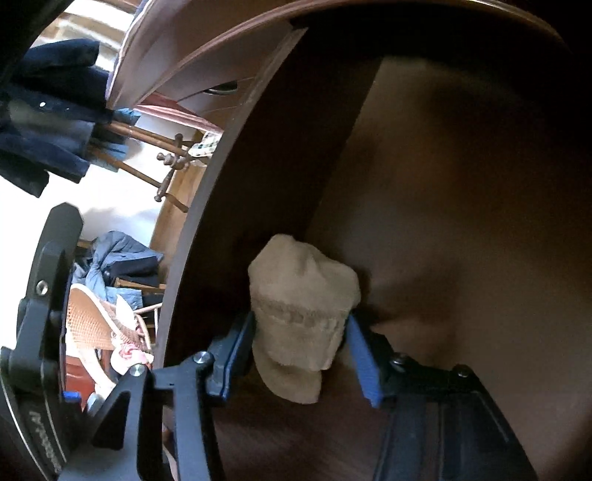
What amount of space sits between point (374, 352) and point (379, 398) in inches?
0.77

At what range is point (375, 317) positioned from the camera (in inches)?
4.00

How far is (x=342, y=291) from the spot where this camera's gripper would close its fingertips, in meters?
0.04

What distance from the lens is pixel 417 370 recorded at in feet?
0.20

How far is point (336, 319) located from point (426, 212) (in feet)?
0.21

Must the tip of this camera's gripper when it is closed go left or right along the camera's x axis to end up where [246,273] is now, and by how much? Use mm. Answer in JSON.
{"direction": "left", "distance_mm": 27}

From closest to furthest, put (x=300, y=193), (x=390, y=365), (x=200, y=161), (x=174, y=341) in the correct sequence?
(x=390, y=365) < (x=174, y=341) < (x=300, y=193) < (x=200, y=161)

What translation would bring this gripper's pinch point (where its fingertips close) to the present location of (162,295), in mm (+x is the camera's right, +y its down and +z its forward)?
(-761, 193, 971)

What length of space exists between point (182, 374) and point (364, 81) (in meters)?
0.18

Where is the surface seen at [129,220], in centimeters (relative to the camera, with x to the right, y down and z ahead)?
(-111.9, -22.5, 119.6)

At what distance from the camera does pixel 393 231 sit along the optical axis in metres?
0.10

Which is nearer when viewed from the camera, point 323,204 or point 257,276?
point 257,276

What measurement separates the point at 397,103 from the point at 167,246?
1.54 metres

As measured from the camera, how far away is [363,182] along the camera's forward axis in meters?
0.11

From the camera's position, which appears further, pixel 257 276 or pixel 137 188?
pixel 137 188

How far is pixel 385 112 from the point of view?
0.357ft

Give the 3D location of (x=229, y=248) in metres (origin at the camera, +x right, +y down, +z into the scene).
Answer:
(-0.029, -0.002, 0.094)

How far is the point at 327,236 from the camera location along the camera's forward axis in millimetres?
120

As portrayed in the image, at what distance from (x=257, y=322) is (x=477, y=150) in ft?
0.47

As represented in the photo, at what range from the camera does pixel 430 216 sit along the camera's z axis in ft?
0.30

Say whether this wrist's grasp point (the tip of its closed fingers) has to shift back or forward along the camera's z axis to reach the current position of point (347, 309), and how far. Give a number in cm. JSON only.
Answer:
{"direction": "back", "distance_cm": 3.2}

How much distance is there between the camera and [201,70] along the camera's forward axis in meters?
0.16

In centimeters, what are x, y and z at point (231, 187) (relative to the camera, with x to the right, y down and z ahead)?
(-2.6, -2.6, 8.2)

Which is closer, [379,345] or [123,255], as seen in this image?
[379,345]

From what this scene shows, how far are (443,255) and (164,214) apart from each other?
1650 millimetres

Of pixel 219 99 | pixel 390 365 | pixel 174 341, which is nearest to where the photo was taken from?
pixel 390 365

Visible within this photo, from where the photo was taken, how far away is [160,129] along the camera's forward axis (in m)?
1.08
